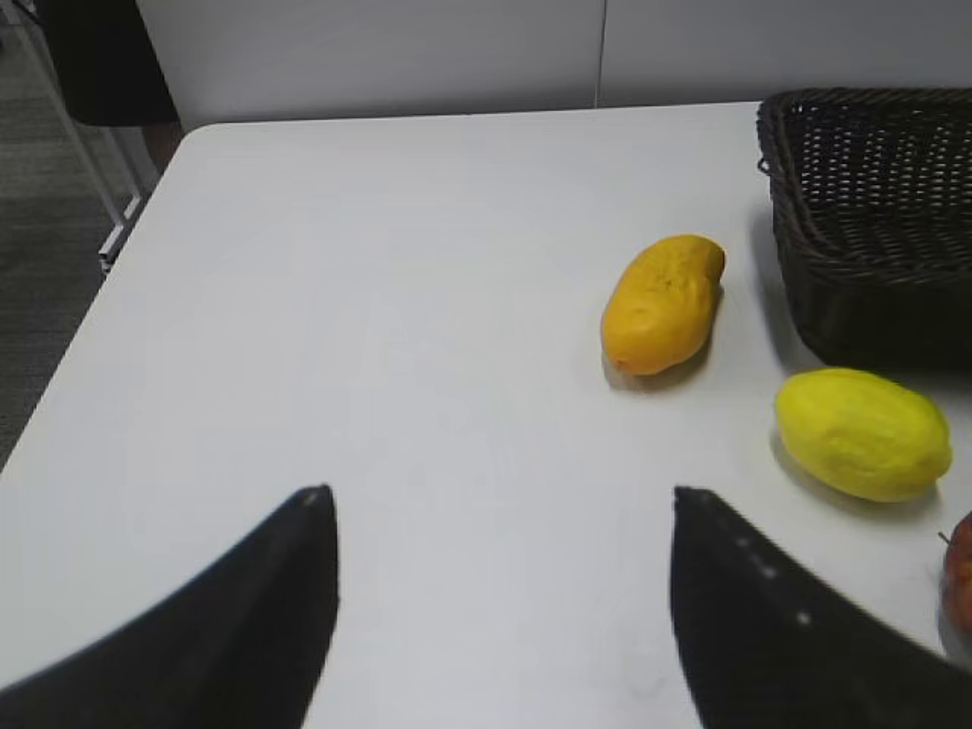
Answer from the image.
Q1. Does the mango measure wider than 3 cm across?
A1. Yes

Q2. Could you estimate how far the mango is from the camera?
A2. 44.6 cm

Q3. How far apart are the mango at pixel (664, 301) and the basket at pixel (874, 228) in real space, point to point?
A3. 22.1 cm

